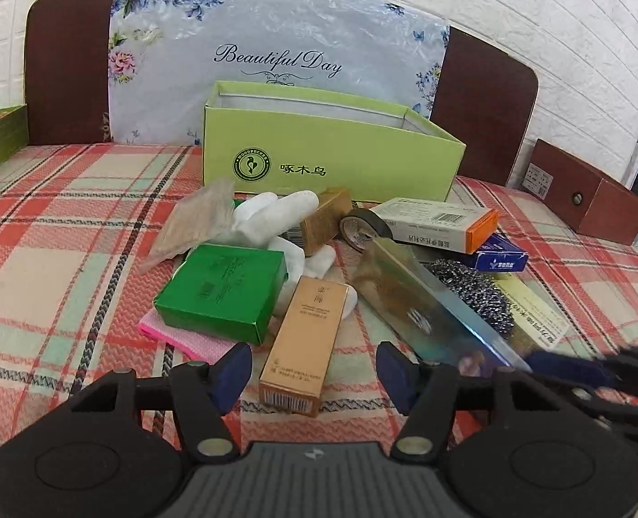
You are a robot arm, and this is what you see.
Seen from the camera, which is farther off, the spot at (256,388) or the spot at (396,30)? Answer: the spot at (396,30)
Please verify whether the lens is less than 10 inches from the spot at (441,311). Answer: yes
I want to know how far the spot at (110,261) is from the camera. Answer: 9 inches
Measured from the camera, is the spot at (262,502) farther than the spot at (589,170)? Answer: no
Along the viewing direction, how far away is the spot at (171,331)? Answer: 7 inches
